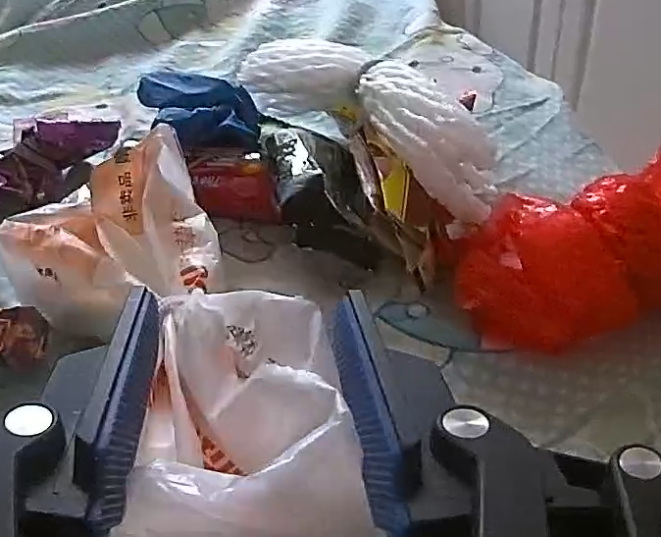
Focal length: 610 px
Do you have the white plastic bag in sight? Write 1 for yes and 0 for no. 1
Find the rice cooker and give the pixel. not in frame
